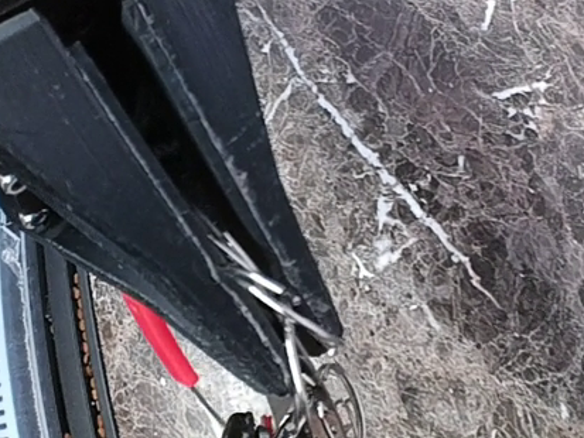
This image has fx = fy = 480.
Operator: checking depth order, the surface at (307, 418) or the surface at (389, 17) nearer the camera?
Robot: the surface at (307, 418)
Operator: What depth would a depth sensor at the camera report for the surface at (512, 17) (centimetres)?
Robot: about 29.6 cm
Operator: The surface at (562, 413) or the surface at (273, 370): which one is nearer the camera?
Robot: the surface at (273, 370)
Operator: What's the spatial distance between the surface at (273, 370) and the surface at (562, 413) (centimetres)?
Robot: about 21.5 cm
